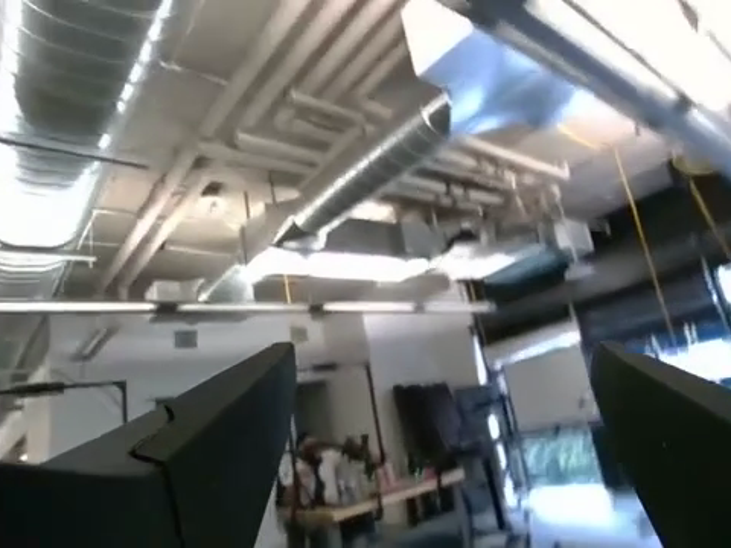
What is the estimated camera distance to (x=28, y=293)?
2948mm

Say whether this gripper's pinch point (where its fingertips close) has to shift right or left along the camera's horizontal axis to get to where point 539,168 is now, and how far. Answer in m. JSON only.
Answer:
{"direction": "right", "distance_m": 1.245}

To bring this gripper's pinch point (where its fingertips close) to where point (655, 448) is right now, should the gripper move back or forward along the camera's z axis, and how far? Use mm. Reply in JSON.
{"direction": "back", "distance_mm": 29}

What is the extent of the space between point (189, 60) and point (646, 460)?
236.1 cm

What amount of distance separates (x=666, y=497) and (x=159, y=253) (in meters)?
3.982

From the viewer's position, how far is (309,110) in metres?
2.525

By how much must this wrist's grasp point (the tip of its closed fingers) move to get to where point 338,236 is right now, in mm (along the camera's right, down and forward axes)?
(-187, -265, 3162)

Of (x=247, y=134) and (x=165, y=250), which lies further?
(x=165, y=250)

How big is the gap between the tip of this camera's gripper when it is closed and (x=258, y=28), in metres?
2.194

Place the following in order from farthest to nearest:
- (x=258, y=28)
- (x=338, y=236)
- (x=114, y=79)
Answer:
1. (x=338, y=236)
2. (x=258, y=28)
3. (x=114, y=79)

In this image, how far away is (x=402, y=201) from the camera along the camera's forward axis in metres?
3.679

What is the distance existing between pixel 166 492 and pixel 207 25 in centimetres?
222.3

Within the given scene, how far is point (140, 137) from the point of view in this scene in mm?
2511

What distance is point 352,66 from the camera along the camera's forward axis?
225.3 centimetres

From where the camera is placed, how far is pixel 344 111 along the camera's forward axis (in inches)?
98.88

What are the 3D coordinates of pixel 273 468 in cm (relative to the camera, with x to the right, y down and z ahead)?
(-1.7, 3.7, 9.5)

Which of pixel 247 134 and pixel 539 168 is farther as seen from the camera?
pixel 539 168

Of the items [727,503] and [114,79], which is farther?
[114,79]

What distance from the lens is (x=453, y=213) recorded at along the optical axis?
397.0cm

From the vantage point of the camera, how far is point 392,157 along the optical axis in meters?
2.315

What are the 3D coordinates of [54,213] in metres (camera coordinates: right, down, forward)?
(-1.408, -0.272, 2.313)

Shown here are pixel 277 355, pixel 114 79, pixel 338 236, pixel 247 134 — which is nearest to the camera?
pixel 277 355

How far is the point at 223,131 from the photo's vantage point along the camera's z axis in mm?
2521

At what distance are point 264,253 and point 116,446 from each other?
10.219 feet

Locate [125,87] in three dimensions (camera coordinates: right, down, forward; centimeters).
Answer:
(-79.3, -61.9, 168.4)

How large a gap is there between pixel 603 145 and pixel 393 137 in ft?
6.662

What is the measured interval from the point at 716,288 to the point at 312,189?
329.6 centimetres
